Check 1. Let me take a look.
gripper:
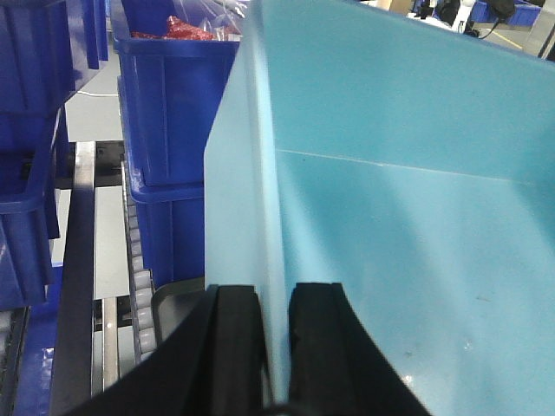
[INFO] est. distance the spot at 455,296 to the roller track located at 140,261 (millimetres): 523
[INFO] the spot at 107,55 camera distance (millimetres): 852
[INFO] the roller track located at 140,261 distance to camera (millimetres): 667
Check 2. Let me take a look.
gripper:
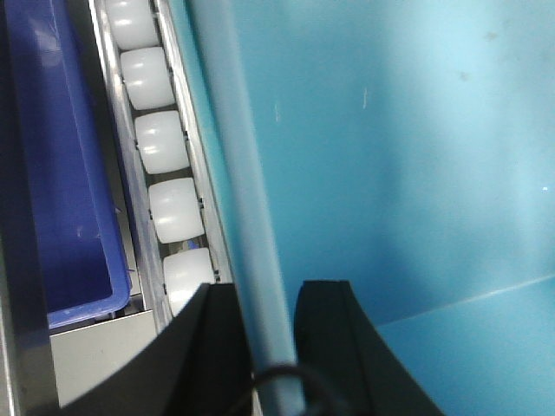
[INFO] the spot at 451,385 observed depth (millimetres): 186
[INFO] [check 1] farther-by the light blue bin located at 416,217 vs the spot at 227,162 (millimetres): 60
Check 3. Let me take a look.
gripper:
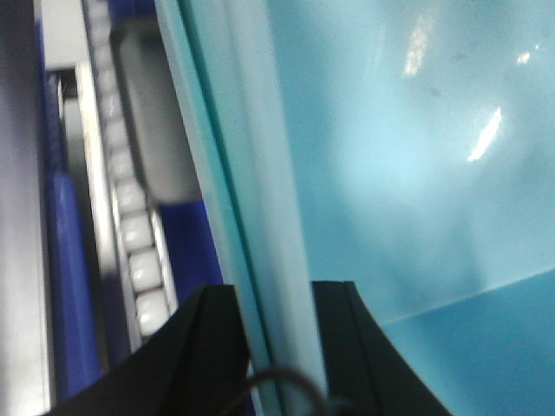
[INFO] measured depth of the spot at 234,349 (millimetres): 82
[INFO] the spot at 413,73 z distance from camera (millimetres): 210
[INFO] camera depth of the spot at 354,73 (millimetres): 207
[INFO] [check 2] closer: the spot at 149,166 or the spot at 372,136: spot at 372,136
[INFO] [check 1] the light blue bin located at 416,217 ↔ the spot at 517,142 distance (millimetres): 88
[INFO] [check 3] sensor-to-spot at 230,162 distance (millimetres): 88
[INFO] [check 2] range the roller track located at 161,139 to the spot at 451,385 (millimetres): 187
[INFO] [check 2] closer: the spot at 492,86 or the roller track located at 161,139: spot at 492,86
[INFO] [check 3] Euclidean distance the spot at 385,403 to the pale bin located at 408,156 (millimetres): 167
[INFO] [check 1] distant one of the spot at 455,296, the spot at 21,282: spot at 21,282
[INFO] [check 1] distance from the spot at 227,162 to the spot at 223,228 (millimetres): 31
